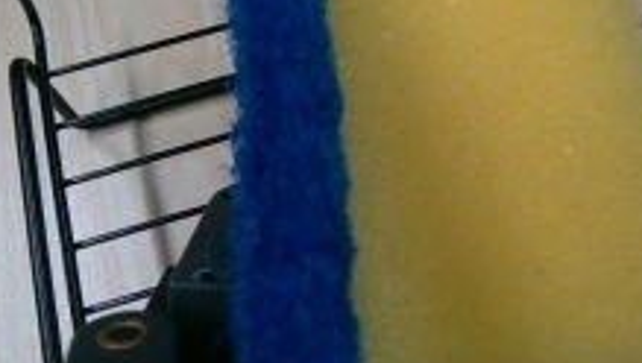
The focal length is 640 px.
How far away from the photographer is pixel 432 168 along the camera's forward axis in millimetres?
60

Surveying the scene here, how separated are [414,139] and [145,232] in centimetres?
15.4

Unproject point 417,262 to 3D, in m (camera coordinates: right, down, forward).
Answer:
(0.009, 0.007, 0.058)

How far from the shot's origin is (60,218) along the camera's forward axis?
0.533 feet

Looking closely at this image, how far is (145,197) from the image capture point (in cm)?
20.4

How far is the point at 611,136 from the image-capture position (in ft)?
0.201

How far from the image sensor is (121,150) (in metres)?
0.210

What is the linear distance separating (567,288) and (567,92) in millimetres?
19

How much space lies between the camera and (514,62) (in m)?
0.063

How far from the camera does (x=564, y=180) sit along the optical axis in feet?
0.197

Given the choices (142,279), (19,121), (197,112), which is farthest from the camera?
(197,112)

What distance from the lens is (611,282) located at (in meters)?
0.058

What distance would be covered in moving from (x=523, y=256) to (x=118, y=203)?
16.7cm

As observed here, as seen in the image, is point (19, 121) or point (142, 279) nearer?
point (19, 121)

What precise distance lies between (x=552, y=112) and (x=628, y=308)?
1.9 cm

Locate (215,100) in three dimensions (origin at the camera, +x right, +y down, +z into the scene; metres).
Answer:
(-0.035, -0.027, 0.215)

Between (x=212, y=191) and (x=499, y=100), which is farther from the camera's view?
(x=212, y=191)
